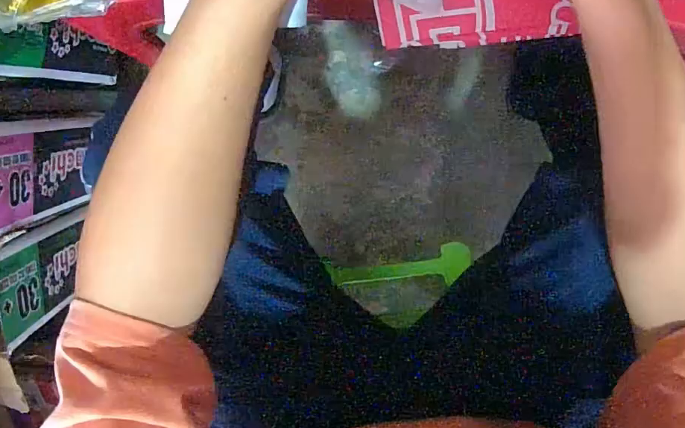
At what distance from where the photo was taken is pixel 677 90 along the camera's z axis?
0.601ft

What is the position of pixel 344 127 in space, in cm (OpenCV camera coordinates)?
(0.4, -14.1, 74.2)

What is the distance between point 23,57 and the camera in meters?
0.348

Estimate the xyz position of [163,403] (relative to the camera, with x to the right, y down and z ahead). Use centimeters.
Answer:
(-8.4, 8.9, 19.1)

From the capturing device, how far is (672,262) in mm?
208

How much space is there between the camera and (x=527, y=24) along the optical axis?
25.1 centimetres

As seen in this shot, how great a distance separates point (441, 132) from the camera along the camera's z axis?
735 mm

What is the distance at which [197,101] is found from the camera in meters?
0.194

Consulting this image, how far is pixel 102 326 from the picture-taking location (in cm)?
20.3

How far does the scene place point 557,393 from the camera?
0.322 meters

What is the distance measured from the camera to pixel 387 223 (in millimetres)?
759
